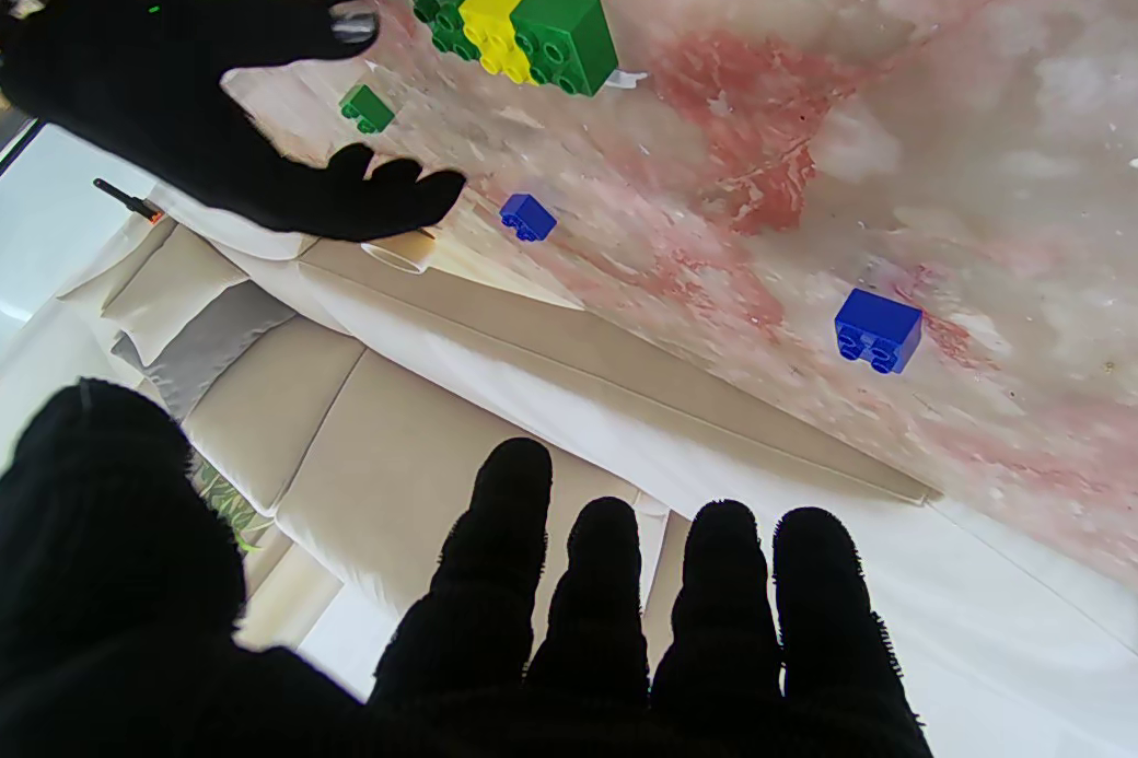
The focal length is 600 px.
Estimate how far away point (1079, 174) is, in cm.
16.3
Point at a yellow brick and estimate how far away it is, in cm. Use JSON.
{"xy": [488, 7], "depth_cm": 23.8}
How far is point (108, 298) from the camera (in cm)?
87.7
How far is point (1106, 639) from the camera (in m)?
0.376
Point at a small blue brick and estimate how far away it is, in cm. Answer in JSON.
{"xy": [878, 322], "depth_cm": 26.9}
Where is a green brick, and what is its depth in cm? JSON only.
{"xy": [557, 18], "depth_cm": 22.0}
